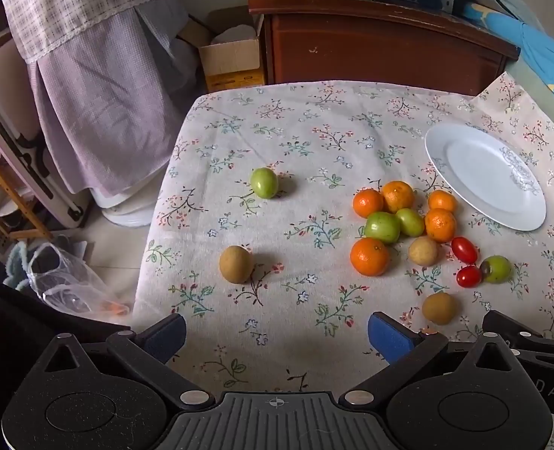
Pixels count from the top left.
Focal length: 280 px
Query: Verify: the lone green fruit located at [264, 183] has smaller depth from the camera than the cardboard box located at [230, 61]. Return a boolean.
Result: true
Query: Compute the depth of the surface at [506, 304] in camera coordinates.
Result: 19.5 cm
Query: How much farther away does the surface at [151, 139] sit than the surface at [331, 260]?
Result: 30.8 cm
Query: How far would I have to move to get from the lone green fruit located at [264, 183] to the cardboard box located at [230, 61] in a straight line?
Result: 39.5 cm
Query: distance from camera to the surface at [394, 201]?
Result: 25.3 cm
